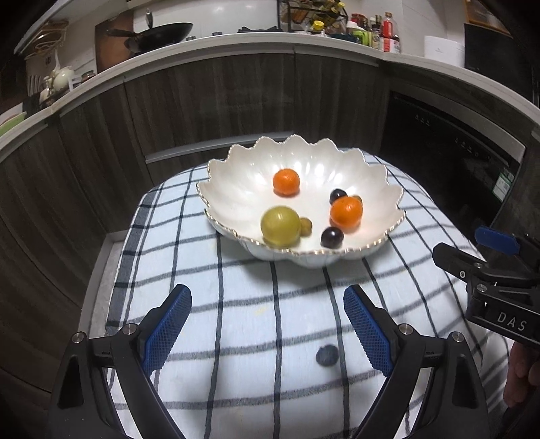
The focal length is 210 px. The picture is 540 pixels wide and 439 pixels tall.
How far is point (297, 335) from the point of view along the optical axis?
185 millimetres

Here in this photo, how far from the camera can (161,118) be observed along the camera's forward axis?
58.2cm

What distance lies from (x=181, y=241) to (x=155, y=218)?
0.084m

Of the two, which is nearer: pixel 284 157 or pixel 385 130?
pixel 284 157

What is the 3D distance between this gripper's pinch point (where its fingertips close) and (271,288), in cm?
10.1

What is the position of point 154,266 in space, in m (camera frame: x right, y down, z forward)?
(-0.151, 0.048, 0.244)

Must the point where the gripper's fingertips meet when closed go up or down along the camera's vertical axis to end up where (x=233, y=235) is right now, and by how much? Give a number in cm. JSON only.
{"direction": "up", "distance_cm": 3.0}

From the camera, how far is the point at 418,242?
0.255m

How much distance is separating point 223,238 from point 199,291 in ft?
0.282

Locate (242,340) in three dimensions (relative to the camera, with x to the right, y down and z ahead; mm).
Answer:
(-24, 108, 183)

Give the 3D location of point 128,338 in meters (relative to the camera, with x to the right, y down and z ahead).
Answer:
(-0.055, 0.042, 0.060)

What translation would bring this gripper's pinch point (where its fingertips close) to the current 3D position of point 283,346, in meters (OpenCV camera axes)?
(0.016, 0.078, 0.047)

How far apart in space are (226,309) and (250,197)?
0.190m

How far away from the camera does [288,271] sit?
0.793 feet

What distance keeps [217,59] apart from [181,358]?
2.464 ft

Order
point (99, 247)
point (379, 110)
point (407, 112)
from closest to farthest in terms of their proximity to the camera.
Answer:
point (407, 112) < point (379, 110) < point (99, 247)

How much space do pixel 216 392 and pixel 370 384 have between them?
14.4 centimetres

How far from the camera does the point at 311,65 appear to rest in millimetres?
542

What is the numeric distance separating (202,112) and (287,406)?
30.52 inches

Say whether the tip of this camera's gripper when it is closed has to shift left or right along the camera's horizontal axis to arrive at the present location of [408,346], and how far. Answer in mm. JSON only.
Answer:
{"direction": "right", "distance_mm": 54}

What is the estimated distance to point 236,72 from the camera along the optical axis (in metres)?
0.532

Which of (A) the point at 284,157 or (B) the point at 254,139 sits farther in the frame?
(B) the point at 254,139

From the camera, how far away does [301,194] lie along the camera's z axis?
1.113 ft

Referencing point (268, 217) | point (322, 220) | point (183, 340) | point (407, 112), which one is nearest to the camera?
point (183, 340)

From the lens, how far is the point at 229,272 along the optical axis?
0.793 ft

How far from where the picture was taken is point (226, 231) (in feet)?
0.689
